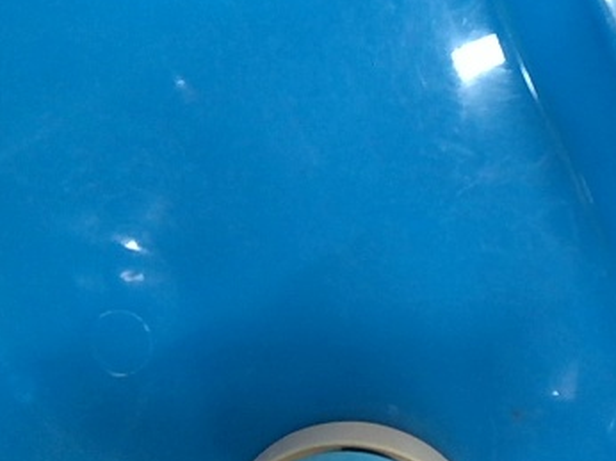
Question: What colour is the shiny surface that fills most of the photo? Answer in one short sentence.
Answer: The shiny surface is blue.

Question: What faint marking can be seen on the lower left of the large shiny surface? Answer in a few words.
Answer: A thin circular outline

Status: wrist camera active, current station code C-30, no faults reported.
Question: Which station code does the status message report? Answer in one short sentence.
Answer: The reported station code is C-30.

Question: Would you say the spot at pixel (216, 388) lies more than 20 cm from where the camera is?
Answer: no

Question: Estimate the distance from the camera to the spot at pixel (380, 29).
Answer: 15.7 cm

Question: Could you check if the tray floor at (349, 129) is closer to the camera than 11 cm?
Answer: no

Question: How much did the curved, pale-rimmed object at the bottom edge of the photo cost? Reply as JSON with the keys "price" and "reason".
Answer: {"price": null, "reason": "The photo can't show what the object cost."}

